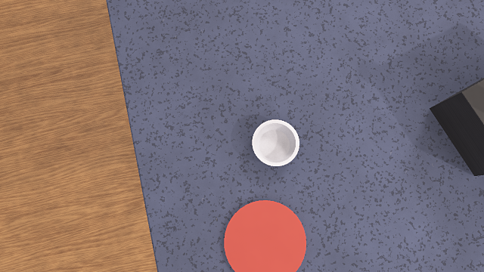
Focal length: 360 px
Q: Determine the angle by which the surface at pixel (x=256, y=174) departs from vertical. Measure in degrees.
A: 90 deg.
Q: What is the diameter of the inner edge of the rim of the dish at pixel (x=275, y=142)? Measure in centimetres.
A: 5cm.
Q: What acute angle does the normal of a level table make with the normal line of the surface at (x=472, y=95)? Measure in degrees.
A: 0 deg.
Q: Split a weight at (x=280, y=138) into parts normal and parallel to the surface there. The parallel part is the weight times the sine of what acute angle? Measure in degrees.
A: 0 deg.
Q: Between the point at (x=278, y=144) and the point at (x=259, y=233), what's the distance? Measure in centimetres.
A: 12cm.
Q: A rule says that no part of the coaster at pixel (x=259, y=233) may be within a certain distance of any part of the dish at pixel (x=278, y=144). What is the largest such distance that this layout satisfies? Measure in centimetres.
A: 4cm.
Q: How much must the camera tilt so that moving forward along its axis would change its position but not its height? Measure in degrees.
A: 79 deg.
